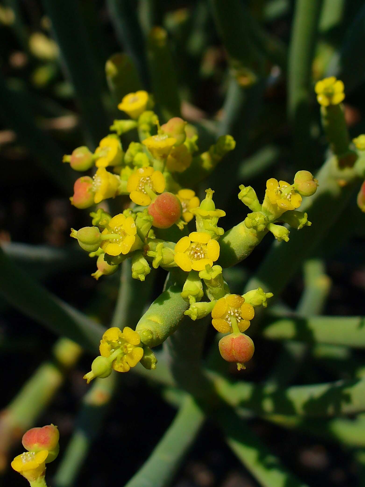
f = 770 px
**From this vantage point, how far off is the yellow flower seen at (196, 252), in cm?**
11.1 centimetres

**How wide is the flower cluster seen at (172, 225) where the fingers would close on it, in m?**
0.036 metres

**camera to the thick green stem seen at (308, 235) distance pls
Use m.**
0.148 metres

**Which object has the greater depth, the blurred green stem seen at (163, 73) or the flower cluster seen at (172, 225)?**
the blurred green stem

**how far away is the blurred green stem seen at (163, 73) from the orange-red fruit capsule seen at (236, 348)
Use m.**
0.072 metres

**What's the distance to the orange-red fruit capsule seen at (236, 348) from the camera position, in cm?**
11.0 centimetres

